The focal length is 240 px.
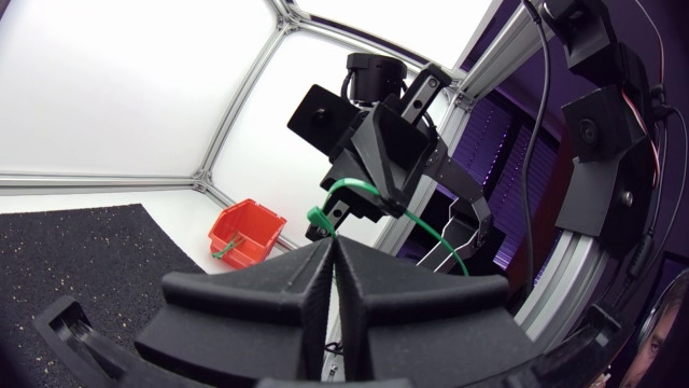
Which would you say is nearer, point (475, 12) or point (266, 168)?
point (475, 12)

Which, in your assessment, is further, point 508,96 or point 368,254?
point 508,96

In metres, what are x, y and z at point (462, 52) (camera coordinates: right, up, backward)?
(0.358, 0.345, -0.553)

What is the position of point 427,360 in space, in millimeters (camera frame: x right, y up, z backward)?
(15, -30, -29)

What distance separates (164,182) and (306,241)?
53.9 cm

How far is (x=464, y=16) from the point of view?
41.9cm

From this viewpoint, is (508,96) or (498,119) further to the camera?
(498,119)

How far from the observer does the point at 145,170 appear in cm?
61.8

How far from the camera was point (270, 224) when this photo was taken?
73.2cm

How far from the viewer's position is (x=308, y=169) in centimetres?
83.6

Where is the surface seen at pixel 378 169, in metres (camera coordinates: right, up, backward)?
(0.020, 0.003, -0.112)

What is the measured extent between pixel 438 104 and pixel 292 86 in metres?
0.526

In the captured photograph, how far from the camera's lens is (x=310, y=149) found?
83.5 centimetres

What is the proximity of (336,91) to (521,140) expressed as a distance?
248.1 centimetres

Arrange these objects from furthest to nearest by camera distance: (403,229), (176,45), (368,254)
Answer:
(403,229)
(176,45)
(368,254)

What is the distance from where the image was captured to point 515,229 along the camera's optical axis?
2148mm

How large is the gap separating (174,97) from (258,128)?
0.343m

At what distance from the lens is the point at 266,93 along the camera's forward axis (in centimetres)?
86.8

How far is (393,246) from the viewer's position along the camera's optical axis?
738mm

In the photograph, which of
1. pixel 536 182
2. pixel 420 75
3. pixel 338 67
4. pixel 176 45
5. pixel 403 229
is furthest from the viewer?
pixel 536 182

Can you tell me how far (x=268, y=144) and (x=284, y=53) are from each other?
370mm

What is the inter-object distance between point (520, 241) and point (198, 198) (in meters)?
2.996

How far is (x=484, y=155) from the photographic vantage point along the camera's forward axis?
2.363 m
